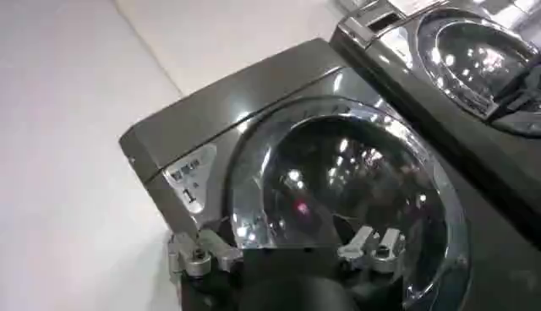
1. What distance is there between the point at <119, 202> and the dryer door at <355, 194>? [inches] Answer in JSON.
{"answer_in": 40.2}
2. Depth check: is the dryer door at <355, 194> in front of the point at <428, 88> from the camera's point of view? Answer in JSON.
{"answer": true}
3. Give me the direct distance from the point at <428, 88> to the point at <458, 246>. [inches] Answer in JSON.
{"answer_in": 18.8}
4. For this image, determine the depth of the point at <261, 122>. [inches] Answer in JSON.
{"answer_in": 25.8}
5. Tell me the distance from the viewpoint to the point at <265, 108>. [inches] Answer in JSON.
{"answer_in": 26.6}
